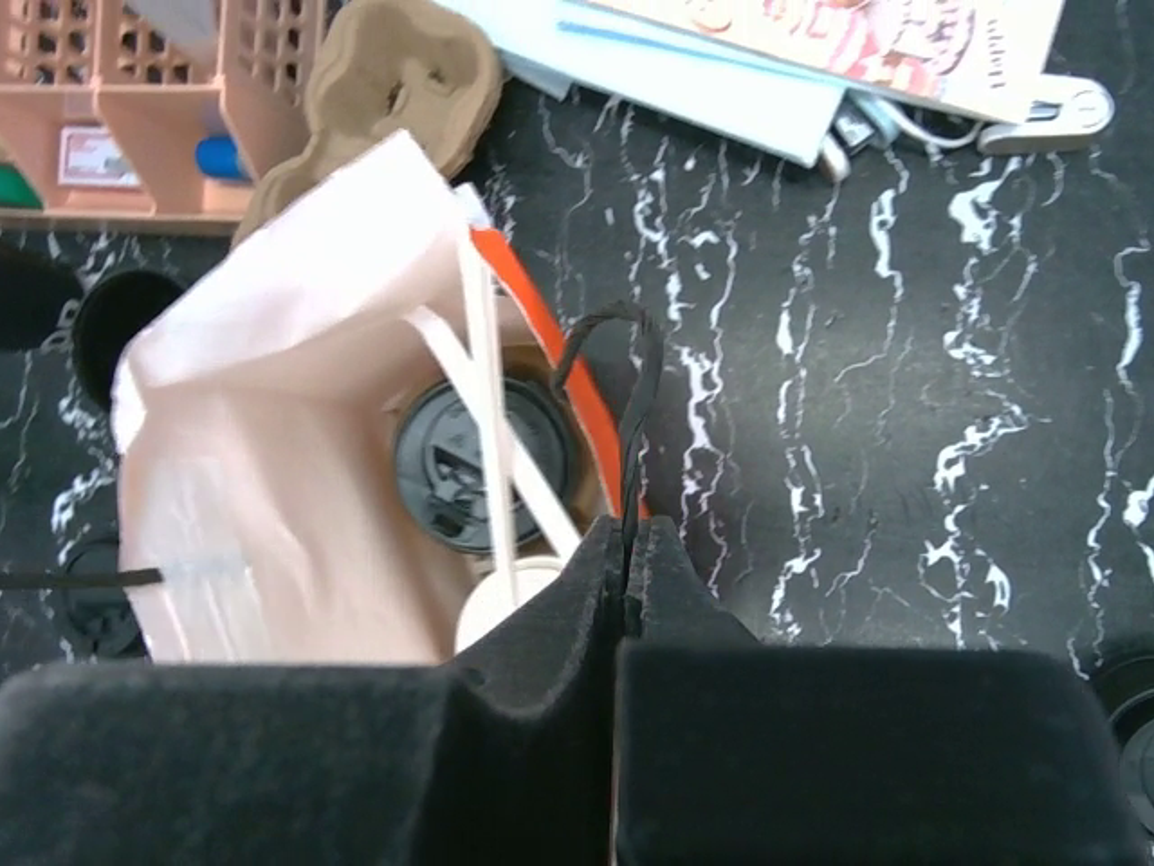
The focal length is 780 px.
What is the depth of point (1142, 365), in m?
0.447
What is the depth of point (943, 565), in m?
0.463
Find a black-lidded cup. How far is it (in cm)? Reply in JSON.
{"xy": [127, 302], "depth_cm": 44.5}
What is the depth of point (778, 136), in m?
0.437
